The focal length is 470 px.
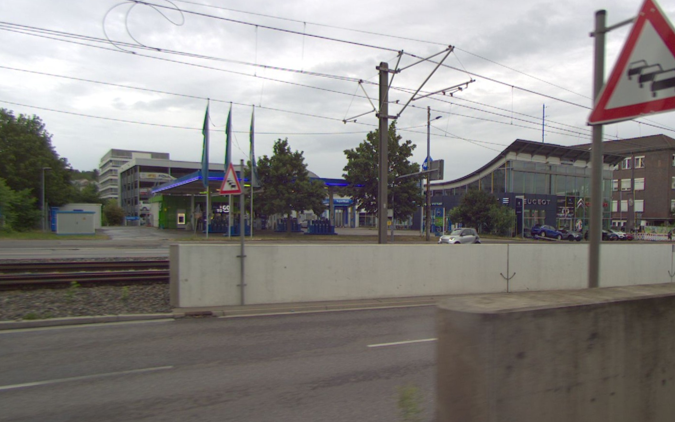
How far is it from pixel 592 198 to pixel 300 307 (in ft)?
224

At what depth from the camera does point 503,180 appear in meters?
58.8

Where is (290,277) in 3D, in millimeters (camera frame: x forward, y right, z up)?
(11808, -1143, -1586)

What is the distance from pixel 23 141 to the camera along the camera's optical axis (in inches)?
1920

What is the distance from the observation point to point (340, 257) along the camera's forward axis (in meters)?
12.5

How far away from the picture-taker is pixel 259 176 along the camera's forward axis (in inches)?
1483

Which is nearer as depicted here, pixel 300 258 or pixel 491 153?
pixel 300 258

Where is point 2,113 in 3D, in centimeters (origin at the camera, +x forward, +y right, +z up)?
(5007, -3301, 925)

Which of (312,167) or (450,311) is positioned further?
(312,167)

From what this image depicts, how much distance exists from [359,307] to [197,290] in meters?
3.65

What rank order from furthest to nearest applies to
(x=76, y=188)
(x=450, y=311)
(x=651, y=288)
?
1. (x=76, y=188)
2. (x=651, y=288)
3. (x=450, y=311)

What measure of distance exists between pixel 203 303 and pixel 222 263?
0.96 m

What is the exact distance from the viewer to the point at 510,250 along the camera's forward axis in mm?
15301

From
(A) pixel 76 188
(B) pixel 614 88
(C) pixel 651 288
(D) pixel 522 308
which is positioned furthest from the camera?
(A) pixel 76 188

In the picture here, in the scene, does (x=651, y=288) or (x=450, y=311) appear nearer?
(x=450, y=311)

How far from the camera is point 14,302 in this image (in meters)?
9.50

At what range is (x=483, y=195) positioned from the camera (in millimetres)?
57035

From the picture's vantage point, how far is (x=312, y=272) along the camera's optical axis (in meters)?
12.1

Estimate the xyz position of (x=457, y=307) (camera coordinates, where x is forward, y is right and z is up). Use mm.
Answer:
(11157, 2927, -2226)

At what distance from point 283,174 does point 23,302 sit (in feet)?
96.8

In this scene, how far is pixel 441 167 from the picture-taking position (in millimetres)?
37119

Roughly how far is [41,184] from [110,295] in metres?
48.3

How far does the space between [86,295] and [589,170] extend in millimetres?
70587
